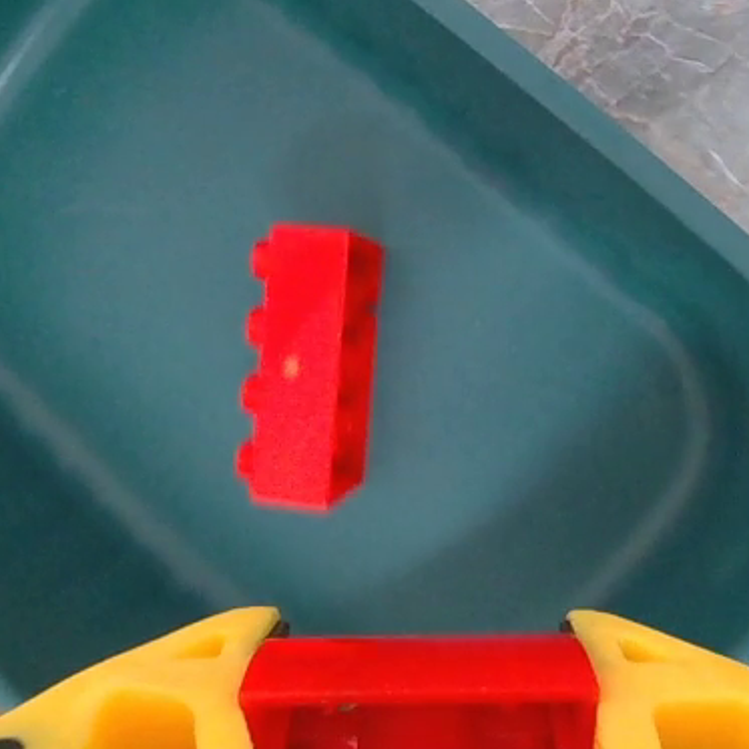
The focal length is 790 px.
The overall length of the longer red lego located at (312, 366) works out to 6.5 cm.
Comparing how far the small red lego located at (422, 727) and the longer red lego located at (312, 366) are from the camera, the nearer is the small red lego.
